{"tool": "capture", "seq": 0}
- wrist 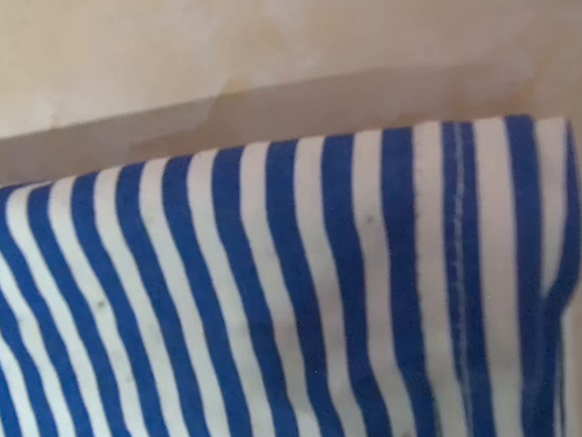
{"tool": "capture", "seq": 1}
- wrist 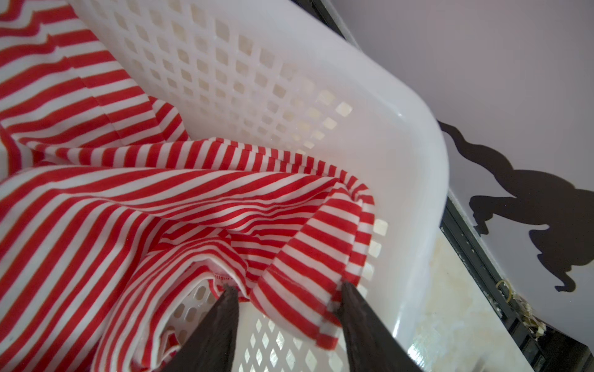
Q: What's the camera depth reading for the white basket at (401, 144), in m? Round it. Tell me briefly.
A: 0.09 m from the camera.
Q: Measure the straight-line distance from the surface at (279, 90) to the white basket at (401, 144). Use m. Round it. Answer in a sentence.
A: I'd say 0.06 m.
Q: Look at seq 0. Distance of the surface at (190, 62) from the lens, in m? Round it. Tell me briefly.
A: Approximately 0.11 m.
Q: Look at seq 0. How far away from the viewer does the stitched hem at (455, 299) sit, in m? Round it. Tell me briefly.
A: Looks like 0.10 m.
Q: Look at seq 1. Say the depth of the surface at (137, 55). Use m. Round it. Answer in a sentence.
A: The depth is 0.13 m.
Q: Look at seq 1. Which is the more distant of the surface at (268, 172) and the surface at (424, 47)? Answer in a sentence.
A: That would be the surface at (424, 47).
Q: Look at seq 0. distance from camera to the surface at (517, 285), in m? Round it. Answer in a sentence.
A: Its depth is about 0.09 m.
